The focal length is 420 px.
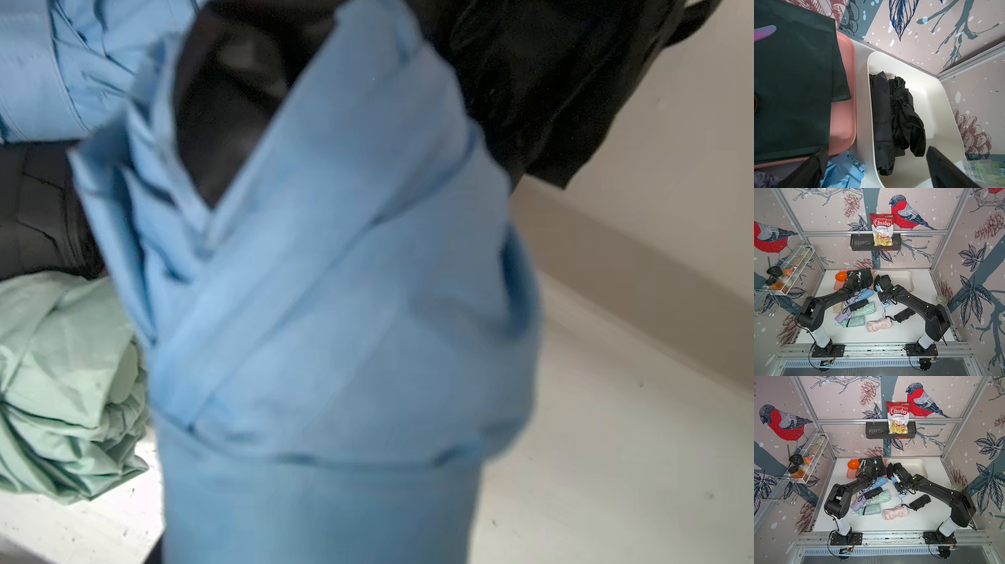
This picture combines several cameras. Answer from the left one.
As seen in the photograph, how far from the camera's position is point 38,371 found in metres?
0.137

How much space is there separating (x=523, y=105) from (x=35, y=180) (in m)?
0.198

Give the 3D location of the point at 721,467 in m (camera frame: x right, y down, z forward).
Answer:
(0.163, 0.084, 0.247)

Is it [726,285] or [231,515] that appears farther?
[726,285]

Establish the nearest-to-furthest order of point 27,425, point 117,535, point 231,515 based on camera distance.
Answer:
point 231,515
point 27,425
point 117,535

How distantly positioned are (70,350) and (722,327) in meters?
0.299

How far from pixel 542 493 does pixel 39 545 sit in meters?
0.250

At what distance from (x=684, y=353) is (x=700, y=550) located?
8.9cm

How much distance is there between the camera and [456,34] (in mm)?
177

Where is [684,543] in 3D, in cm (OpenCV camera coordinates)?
(14.4, 11.8, 24.3)

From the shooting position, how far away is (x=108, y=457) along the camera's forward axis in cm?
15.1

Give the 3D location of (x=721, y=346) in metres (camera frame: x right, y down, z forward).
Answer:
(0.164, 0.028, 0.245)

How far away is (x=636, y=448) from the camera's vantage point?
24.0cm

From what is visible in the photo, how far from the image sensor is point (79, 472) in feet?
0.479

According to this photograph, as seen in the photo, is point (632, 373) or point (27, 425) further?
point (632, 373)

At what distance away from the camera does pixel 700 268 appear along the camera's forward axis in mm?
244

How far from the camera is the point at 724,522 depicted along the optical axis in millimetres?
246

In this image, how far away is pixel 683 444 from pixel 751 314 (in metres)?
0.069

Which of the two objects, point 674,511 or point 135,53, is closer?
point 135,53

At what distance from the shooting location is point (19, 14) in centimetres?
13.7

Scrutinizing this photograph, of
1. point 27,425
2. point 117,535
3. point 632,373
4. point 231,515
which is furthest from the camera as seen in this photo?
point 632,373

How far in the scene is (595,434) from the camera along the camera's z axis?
0.776ft

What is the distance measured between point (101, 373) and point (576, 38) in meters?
0.200
